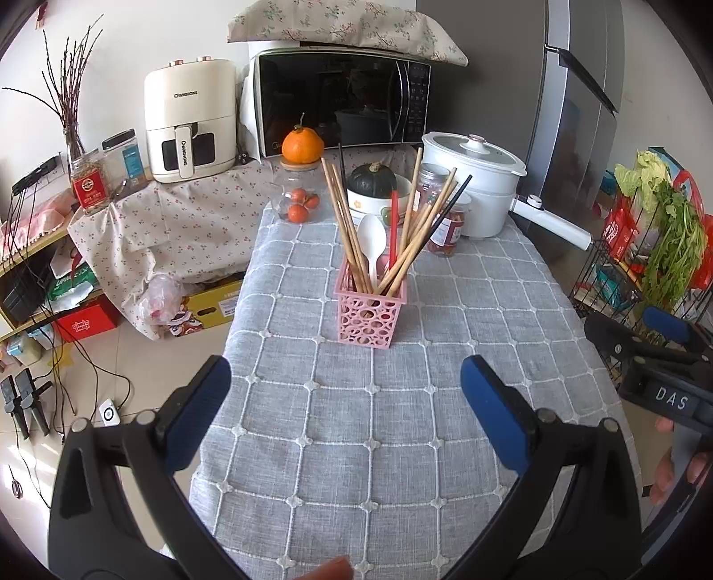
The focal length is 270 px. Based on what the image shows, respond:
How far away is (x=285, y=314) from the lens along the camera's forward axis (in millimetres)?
380

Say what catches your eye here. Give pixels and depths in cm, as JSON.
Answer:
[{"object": "red utensil", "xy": [393, 228], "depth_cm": 30.6}, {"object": "orange", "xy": [302, 147], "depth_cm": 45.4}, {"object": "grey checked tablecloth", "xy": [401, 402], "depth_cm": 28.8}, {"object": "white spoon", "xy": [372, 241], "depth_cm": 31.9}, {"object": "pink perforated utensil basket", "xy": [369, 312], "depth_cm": 30.5}]

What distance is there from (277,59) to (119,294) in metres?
0.714

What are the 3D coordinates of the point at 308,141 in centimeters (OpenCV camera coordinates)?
(-6.5, -25.4, 45.1)

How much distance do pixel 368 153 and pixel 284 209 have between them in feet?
1.014

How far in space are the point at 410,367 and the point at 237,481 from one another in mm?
243

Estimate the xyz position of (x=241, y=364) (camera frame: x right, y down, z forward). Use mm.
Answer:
(-129, 105, 317)

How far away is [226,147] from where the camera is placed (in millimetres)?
551

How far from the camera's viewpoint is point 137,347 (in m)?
0.646

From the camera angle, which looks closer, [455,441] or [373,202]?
[455,441]

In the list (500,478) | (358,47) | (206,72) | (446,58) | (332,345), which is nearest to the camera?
(500,478)

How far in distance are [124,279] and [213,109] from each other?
1.616ft

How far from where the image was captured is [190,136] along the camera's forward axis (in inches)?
17.06

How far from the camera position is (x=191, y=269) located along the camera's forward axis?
0.601m

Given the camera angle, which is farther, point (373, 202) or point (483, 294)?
point (373, 202)

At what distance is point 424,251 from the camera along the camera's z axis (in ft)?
1.640

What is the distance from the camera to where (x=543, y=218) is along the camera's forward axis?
449mm

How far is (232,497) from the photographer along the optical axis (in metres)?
0.192
